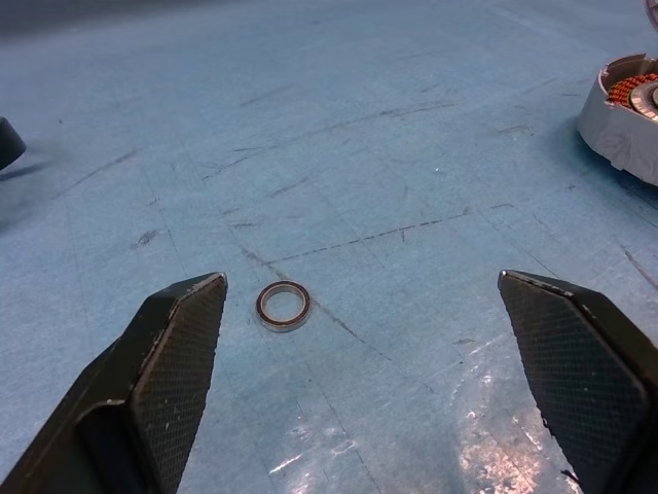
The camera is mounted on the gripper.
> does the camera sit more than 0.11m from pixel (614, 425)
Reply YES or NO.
NO.
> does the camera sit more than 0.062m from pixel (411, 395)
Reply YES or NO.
YES.
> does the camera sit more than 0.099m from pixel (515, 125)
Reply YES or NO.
YES.
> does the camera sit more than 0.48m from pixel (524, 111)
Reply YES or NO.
NO.
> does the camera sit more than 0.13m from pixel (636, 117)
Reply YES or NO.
YES.
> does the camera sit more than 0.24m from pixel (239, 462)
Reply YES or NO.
NO.
